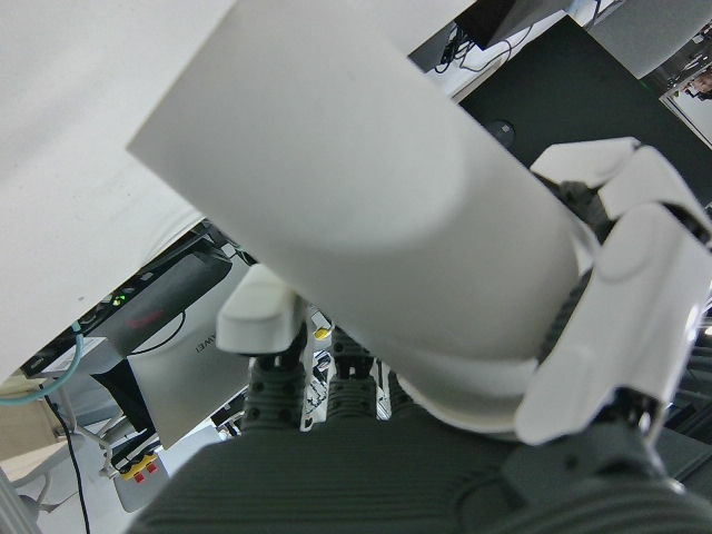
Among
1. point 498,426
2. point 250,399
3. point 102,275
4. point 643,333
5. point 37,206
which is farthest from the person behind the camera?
point 102,275

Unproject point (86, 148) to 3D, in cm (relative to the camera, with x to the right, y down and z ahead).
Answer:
(-17.3, -7.8, 32.8)

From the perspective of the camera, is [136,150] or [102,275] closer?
[136,150]

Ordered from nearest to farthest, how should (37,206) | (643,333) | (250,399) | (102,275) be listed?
1. (643,333)
2. (250,399)
3. (37,206)
4. (102,275)

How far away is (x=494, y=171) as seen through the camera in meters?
0.100

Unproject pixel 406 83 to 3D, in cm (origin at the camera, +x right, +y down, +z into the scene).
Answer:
(0.9, -3.4, 9.4)

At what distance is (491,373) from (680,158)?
696 millimetres

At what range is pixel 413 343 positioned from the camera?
10.6cm

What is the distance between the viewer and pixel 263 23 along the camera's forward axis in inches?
3.30

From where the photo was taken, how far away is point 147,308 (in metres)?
0.701

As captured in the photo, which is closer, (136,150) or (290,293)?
(136,150)

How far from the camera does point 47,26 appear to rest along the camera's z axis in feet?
0.797

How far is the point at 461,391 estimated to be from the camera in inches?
4.34

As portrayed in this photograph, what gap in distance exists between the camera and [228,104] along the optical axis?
8.6 centimetres

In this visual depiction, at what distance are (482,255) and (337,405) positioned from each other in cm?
7.6

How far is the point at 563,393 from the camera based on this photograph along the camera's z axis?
3.10 inches

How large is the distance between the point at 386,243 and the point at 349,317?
22 mm

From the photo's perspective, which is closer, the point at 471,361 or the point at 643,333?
the point at 643,333

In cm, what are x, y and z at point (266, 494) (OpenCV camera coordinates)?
(-1.5, 3.7, 8.5)

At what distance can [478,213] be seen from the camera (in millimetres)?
98

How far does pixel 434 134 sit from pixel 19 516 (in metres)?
0.578

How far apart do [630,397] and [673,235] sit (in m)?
0.027

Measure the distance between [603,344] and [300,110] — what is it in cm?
6.1
